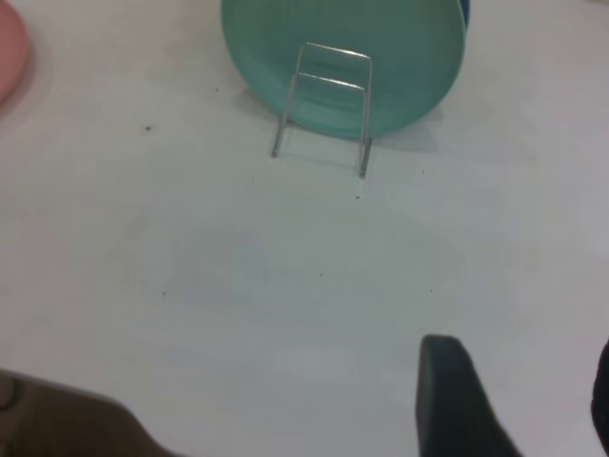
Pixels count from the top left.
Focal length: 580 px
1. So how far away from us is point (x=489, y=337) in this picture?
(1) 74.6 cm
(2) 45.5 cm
(2) 45.5 cm
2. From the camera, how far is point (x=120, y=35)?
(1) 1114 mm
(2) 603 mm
(2) 603 mm
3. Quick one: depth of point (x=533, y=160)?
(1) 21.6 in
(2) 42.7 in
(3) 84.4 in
(1) 21.6 in
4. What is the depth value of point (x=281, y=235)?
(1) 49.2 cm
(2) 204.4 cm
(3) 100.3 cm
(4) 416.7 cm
(1) 49.2 cm
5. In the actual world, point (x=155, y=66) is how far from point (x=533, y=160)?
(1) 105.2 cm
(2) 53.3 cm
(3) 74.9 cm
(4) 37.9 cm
(4) 37.9 cm
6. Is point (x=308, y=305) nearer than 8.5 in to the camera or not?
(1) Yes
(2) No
(2) No
